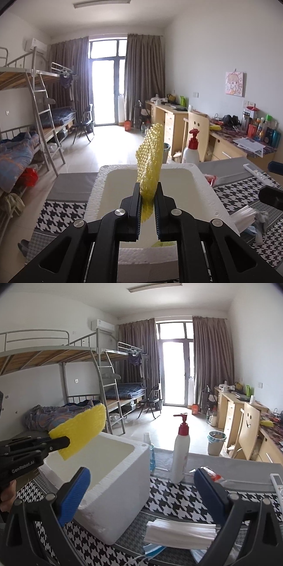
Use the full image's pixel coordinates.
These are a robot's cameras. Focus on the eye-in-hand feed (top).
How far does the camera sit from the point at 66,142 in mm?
2689

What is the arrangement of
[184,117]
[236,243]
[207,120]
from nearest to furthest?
[236,243] → [207,120] → [184,117]

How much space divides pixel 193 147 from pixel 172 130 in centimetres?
163.8

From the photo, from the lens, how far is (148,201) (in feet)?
0.321

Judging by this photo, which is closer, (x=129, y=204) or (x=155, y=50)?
(x=129, y=204)

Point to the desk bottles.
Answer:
(263, 131)

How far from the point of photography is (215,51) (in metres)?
1.397

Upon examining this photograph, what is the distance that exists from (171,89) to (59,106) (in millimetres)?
3067

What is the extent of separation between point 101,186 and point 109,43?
4194 millimetres

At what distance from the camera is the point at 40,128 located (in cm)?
131.2

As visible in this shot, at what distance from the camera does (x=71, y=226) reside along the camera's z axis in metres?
0.060

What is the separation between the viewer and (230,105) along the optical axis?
1.366 metres

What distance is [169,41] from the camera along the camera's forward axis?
9.230 feet

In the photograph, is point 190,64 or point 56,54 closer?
point 190,64

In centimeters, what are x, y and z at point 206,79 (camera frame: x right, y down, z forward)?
(99.7, -98.8, 176.8)

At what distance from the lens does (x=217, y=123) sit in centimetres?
126.6

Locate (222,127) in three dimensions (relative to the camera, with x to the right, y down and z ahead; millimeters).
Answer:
(786, -147, 1143)

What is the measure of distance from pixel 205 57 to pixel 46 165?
299.1cm
